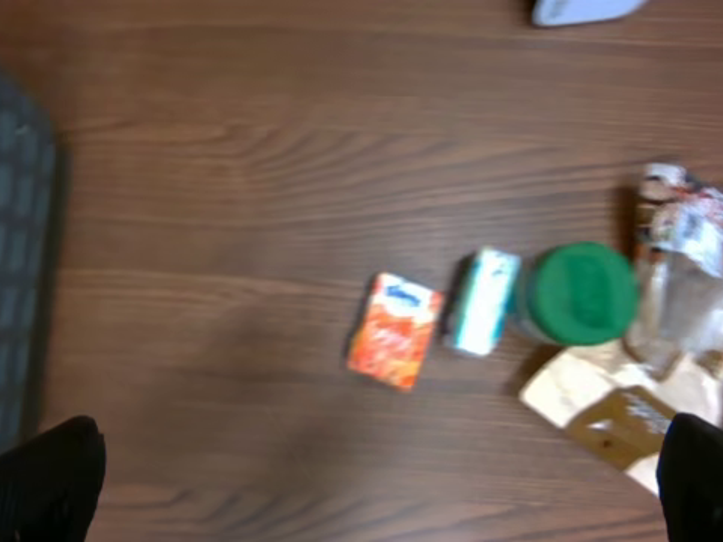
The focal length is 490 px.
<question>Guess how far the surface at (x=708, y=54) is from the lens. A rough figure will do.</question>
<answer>Close to 16 in.</answer>
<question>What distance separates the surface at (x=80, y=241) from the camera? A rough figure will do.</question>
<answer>15 in.</answer>
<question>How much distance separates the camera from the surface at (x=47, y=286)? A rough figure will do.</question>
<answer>15 in.</answer>
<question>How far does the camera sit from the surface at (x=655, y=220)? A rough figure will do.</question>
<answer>It's about 14 in away.</answer>
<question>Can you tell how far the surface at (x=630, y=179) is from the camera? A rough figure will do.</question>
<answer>Estimated at 16 in.</answer>
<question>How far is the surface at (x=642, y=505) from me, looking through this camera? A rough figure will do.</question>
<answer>Looks like 14 in.</answer>
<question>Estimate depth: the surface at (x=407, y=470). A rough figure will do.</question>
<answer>15 in, roughly.</answer>
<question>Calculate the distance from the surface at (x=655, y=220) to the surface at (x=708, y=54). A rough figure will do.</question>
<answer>Roughly 7 in in a straight line.</answer>
